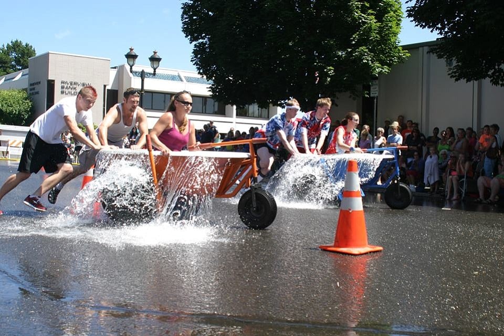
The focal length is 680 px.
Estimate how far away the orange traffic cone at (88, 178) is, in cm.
1024.2
